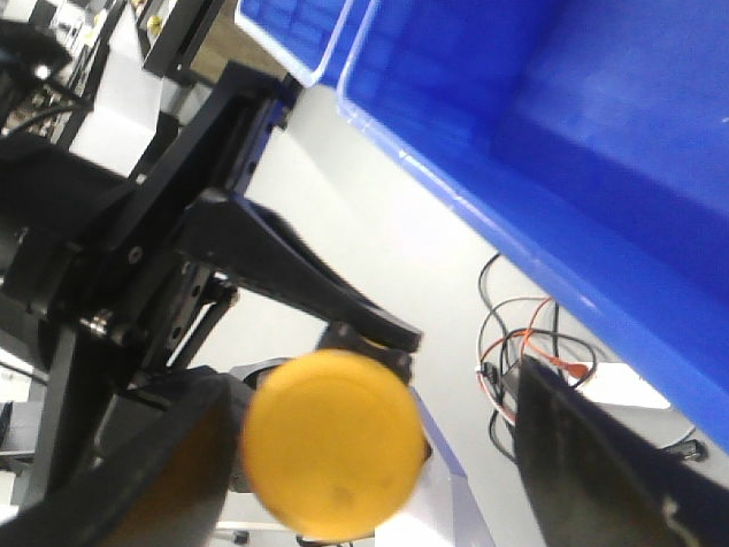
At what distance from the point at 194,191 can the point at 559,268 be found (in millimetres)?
155

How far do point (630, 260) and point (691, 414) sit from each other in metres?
0.21

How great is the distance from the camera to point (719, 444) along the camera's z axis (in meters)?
0.18

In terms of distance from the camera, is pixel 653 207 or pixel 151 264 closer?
pixel 151 264

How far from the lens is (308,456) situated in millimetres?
113

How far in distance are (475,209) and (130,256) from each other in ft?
0.60

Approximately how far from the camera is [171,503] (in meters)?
0.09

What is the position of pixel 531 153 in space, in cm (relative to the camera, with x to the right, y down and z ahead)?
(14.5, -10.5, 49.2)

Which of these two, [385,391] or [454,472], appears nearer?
[385,391]

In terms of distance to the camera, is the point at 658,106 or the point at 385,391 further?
the point at 658,106

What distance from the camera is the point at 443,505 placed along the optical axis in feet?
1.52

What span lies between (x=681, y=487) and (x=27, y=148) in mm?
187

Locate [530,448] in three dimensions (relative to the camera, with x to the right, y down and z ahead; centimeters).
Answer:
(3.1, 3.3, 10.8)

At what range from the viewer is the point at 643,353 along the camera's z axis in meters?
0.21

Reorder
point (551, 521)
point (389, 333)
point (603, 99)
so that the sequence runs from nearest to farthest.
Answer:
point (551, 521), point (389, 333), point (603, 99)

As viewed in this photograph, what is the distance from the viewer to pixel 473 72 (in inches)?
19.50

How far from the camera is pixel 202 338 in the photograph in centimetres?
20.8

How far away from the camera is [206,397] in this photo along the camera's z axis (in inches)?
4.06

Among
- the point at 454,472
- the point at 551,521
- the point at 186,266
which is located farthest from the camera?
the point at 454,472

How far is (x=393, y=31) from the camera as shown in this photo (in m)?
0.45

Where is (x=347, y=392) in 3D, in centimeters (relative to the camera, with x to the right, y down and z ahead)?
(-0.3, 2.4, 11.3)

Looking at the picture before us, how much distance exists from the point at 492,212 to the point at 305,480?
0.20 metres

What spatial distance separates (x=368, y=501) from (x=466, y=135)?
455 mm
